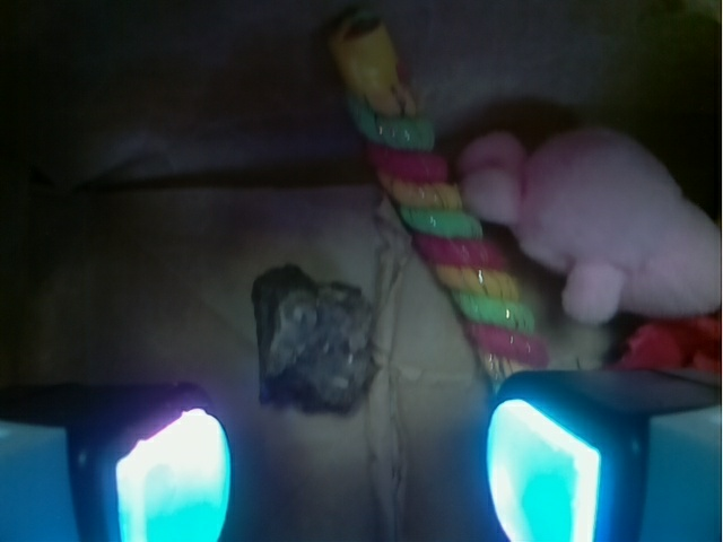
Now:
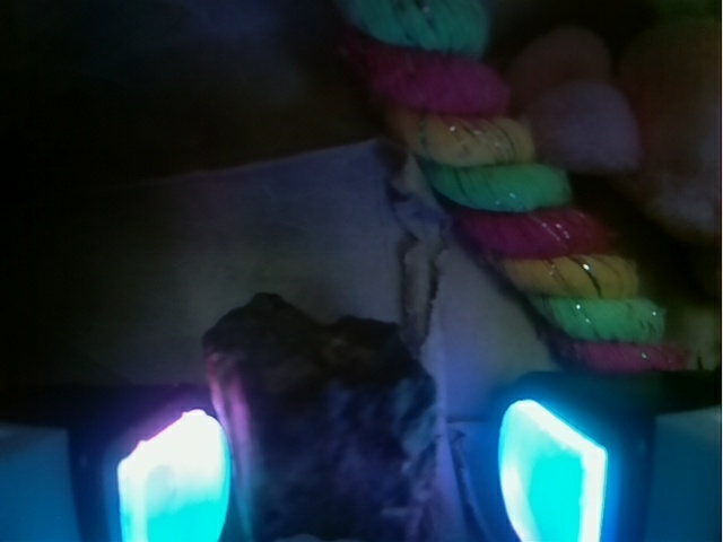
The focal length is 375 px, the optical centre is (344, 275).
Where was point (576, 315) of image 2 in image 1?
[471, 304]
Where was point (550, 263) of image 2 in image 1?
[460, 270]
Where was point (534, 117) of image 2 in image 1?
[463, 185]
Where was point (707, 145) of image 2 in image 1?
[552, 214]
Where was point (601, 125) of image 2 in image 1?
[498, 196]
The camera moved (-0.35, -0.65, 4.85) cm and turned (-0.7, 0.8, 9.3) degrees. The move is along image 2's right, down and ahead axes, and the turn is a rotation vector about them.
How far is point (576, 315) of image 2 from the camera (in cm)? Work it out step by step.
In image 1: (471, 304)
Lens distortion: too large to triangulate
Depth by eye ≈ 6.1 cm
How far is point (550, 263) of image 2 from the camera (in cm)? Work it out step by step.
In image 1: (460, 270)
Lens distortion: small
With the camera's turn undone = (460, 270) rotated by (0.7, -0.8, -9.3) degrees = (452, 247)
Parallax in x = 452 - 550 = -98 px
Pixels from centre = 452 - 344 = 108 px
Depth = (focal length · move right - pixels from centre · move ahead) / parallax = (375 · (-0.35) - 108 · 4.85) / (-98) = (-131.25 - 523.8) / (-98) = -655.05 / (-98) = 6.7 cm
